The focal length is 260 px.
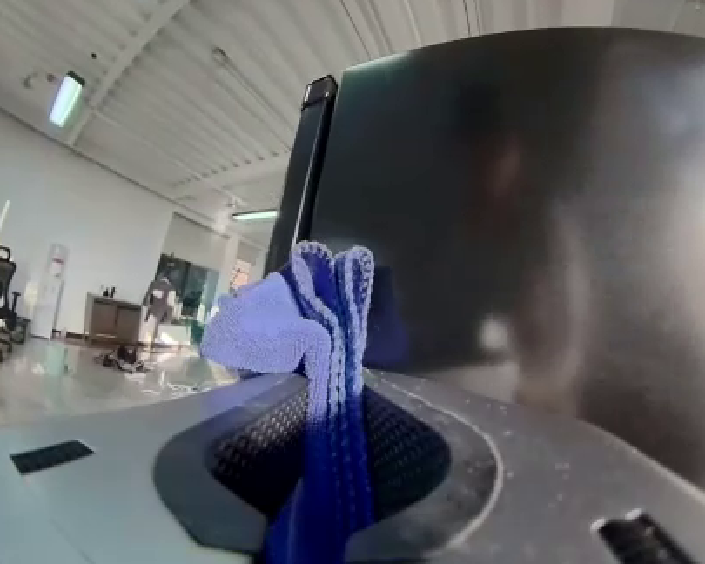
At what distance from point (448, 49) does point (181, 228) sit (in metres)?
5.42

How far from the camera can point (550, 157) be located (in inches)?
3.66

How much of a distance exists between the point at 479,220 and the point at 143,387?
3.74 metres

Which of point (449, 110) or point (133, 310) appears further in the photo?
point (133, 310)

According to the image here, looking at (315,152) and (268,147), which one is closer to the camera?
(315,152)

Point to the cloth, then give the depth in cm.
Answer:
(312, 345), 9.8 cm

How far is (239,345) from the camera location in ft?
0.30

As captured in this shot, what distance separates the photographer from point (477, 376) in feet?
0.30

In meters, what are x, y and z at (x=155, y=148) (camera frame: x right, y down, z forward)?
(-2.815, -1.829, 2.859)

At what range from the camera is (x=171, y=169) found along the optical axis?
11.280 feet

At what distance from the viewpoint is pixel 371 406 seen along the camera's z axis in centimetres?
9.5

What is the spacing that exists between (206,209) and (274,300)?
17.298 feet

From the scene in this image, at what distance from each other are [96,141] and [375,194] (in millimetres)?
5008

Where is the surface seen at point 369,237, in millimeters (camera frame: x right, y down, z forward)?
(8, -21, 122)

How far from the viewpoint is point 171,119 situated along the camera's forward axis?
7.464ft

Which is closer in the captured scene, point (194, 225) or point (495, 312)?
point (495, 312)

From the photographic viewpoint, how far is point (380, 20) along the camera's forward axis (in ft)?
4.08

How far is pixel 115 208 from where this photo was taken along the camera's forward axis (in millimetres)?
3311
